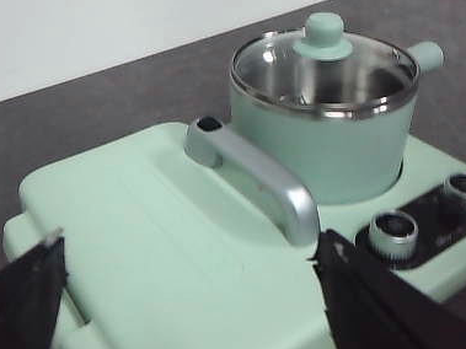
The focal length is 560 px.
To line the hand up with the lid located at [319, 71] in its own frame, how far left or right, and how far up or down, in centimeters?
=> To center the lid located at [319, 71] on the tool axis, the gripper moves 10.8 centimeters to the right and 6.2 centimeters down.
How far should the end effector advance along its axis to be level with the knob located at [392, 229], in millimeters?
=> Roughly 243 millimeters ahead of the tips.
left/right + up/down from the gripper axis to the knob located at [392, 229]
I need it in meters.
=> It's 0.143 meters to the right and 0.146 meters down.
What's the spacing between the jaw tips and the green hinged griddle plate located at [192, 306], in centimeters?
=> My estimate: 22.8 centimeters.
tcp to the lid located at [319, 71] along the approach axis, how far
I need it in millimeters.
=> Still 359 millimeters.
